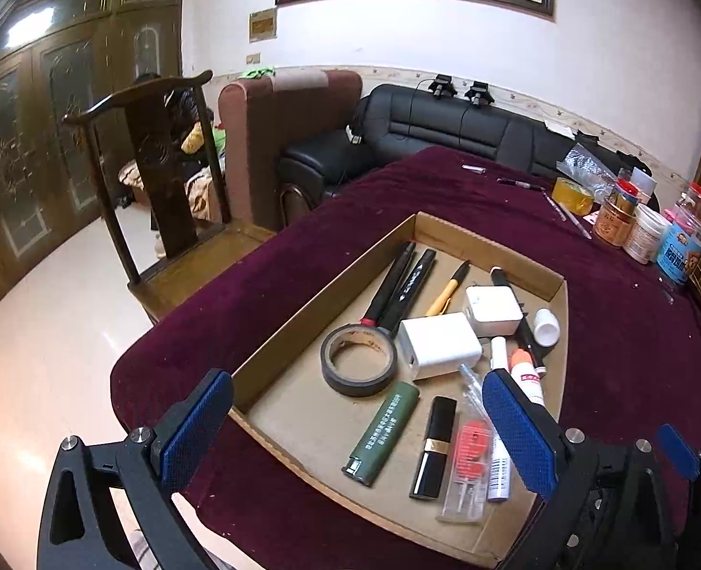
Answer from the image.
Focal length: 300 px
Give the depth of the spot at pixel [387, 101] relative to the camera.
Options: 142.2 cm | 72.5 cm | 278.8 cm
142.2 cm
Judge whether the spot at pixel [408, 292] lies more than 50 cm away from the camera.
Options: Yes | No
No
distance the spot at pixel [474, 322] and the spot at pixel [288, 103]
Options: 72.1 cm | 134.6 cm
134.6 cm
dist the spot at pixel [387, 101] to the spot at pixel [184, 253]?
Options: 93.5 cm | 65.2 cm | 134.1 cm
134.1 cm
